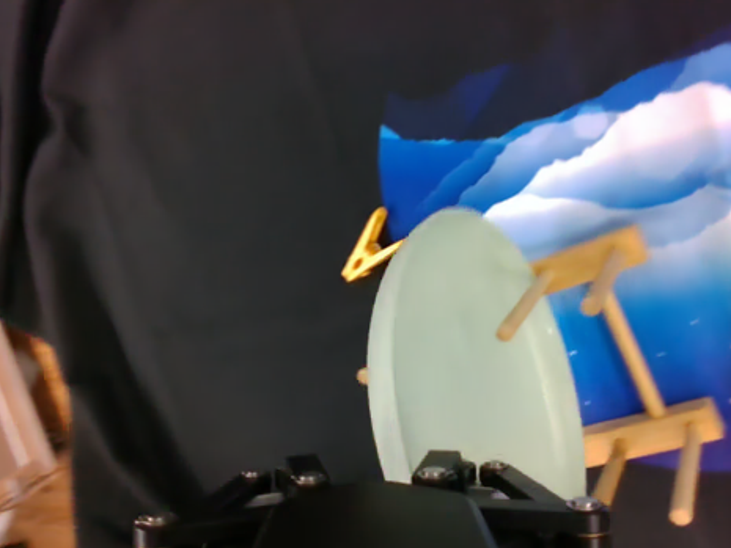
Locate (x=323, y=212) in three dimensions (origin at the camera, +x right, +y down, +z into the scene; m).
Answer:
(-0.030, -0.043, 0.502)

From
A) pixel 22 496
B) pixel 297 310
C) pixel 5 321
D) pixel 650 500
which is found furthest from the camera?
pixel 22 496

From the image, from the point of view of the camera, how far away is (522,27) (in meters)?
0.406

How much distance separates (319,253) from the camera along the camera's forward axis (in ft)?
1.685

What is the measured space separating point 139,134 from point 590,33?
13.48 inches

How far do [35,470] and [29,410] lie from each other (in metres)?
0.179

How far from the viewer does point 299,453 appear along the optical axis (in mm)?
577

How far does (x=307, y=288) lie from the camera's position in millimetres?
528

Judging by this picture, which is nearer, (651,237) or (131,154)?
(651,237)

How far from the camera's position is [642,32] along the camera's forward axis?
14.89 inches

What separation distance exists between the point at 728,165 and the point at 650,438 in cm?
16.6

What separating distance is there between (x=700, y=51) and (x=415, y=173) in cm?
17.6

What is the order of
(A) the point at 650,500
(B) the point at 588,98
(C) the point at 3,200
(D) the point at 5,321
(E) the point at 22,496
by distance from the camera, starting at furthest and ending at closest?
(E) the point at 22,496 > (D) the point at 5,321 > (C) the point at 3,200 > (A) the point at 650,500 > (B) the point at 588,98

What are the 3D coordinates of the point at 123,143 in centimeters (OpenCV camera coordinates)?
(-19.1, -10.3, 56.6)

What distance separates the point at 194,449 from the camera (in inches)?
24.89

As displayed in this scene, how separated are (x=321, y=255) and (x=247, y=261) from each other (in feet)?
0.220

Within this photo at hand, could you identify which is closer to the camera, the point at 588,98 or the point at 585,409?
the point at 588,98

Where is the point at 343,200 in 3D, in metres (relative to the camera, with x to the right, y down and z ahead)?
(-0.015, -0.051, 0.492)

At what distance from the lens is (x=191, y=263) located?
1.877 feet

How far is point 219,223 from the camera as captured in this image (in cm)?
54.8

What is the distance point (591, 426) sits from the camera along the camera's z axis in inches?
17.95

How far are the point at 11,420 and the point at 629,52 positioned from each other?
6.974 ft

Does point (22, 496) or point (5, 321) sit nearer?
point (5, 321)
